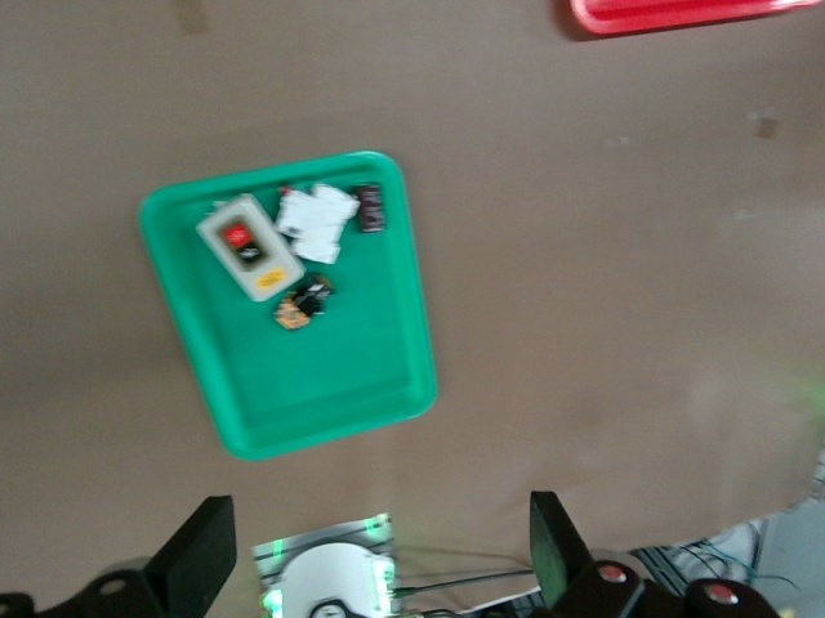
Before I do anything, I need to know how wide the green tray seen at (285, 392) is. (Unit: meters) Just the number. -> 0.269
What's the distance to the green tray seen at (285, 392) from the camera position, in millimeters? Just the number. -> 615
